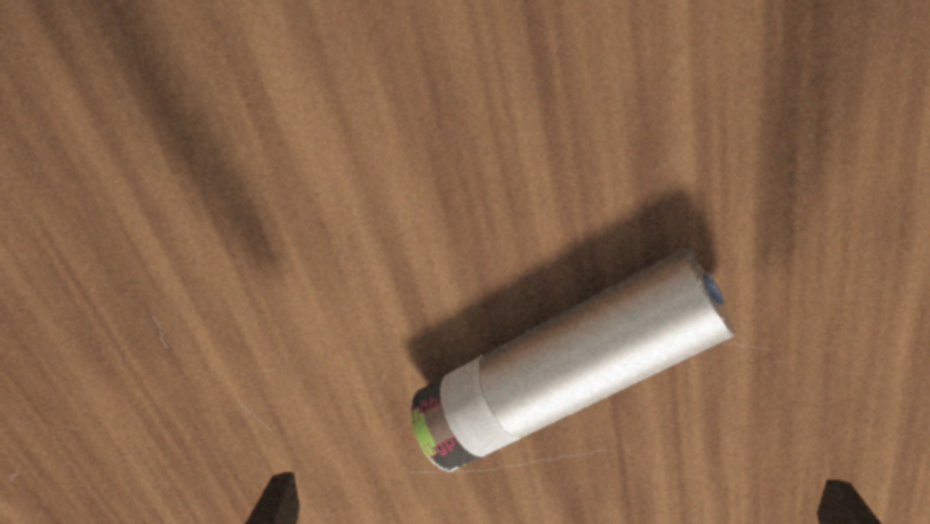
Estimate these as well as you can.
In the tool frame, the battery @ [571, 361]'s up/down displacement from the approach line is 1.6 cm up.
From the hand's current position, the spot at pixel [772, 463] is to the right.
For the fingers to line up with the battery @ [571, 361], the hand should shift 0.3 cm to the right.
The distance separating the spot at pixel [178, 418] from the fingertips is 9.3 cm.
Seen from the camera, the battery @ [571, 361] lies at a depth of 12.9 cm.
